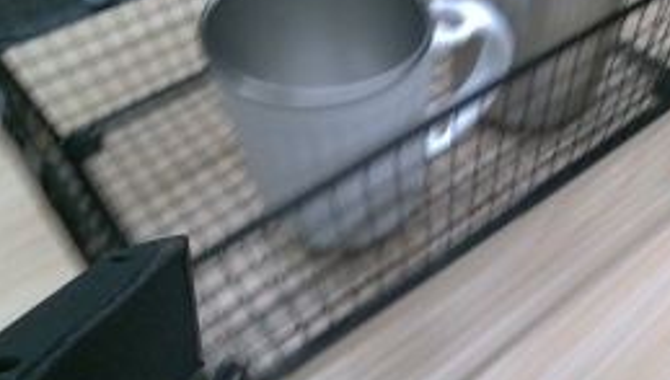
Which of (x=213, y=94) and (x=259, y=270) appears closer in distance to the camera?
(x=259, y=270)

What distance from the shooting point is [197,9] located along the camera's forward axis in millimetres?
432

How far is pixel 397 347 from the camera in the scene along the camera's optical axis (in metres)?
0.245

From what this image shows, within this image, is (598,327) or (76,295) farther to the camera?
(598,327)

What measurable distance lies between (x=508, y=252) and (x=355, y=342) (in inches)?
3.42

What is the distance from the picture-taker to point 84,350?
2.61 inches

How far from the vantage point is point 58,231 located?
0.317 metres

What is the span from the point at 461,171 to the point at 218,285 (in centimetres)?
13.8

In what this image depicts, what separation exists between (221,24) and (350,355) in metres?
0.147

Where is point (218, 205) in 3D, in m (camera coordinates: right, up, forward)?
(-0.061, -0.009, 0.313)

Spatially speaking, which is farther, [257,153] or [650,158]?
[650,158]

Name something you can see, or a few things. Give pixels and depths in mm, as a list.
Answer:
- mug [324, 91]: 191 mm

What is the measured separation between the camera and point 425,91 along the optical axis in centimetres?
21.9

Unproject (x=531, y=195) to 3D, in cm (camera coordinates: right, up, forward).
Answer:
(10.3, -0.3, 28.2)

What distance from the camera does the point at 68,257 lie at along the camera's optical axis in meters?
0.306

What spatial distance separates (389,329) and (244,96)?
0.120 meters

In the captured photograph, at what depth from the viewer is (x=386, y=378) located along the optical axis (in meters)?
0.237

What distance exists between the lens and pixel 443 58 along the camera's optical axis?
1.198 feet
